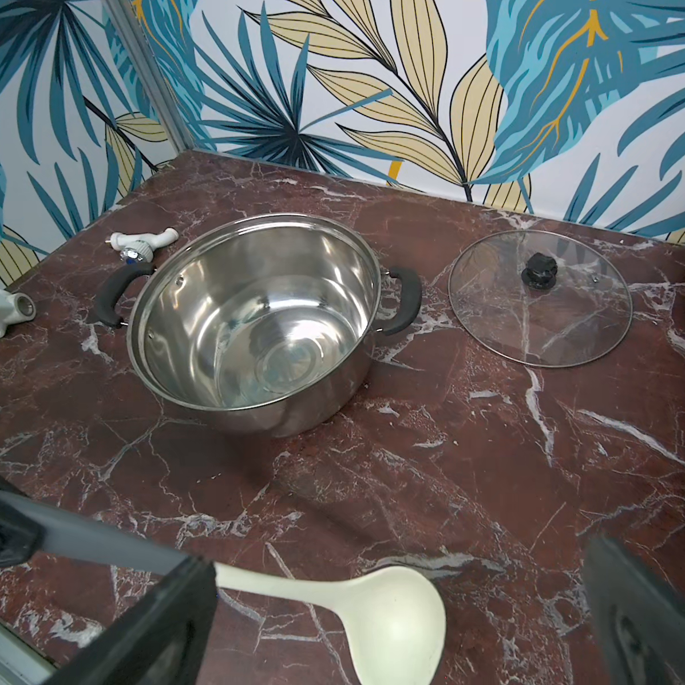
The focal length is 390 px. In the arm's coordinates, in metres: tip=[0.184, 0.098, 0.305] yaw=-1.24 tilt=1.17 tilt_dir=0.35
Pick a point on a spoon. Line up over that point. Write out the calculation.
Spoon: at (387, 606)
Going straight down, the gripper lands at: (415, 641)
Offset right in the image ≈ -0.019 m
Offset up in the image ≈ 0.019 m
Image right, in the arm's axes = (cos(yaw), sin(yaw)) = (cos(-1.24), sin(-1.24)) = (0.325, -0.946)
Image up, in the arm's axes = (-sin(yaw), cos(yaw)) = (0.946, 0.325)
Move = offset right × image right + offset up × image up = -0.019 × (0.325, -0.946) + 0.019 × (0.946, 0.325) = (0.012, 0.024) m
New position = tip + move = (0.184, 0.098) + (0.012, 0.024) = (0.196, 0.122) m
Length of the move = √(0.012² + 0.024²) = 0.027 m
Already lined up (within 0.02 m)? 0.027 ≥ 0.02, so no
